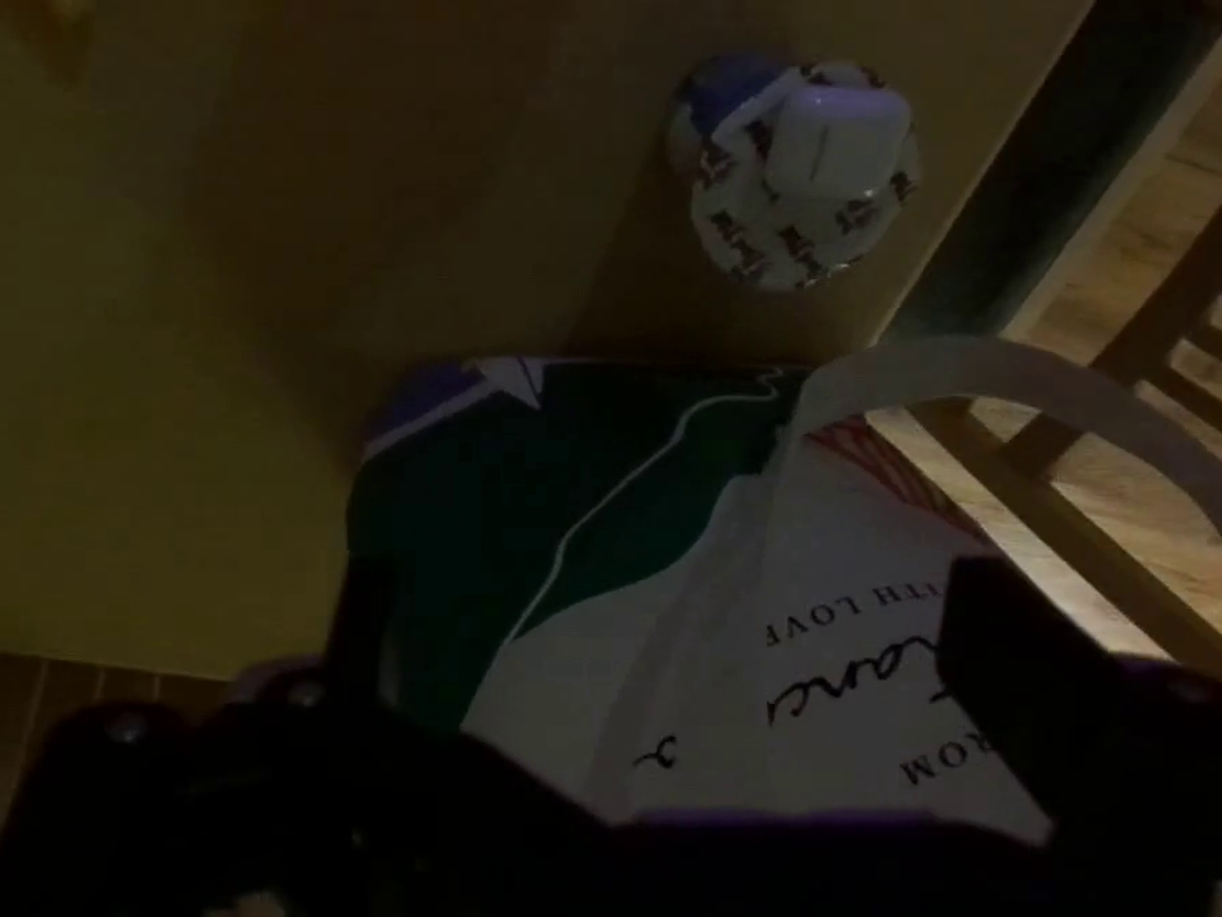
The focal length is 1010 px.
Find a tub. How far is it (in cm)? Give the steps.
Position in the image: (751, 226)
Opposite edges: (782, 291), (800, 65)
Size in the image = √((800 − 782)² + (291 − 65)²) = 227 px
True size ≈ 9.5 cm
Depth = focal length × true size ÷ size in the image = 1010 × 9.5 ÷ 227 = 42.3 cm
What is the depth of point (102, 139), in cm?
44.8
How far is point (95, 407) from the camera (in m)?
0.526
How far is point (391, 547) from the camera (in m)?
0.466
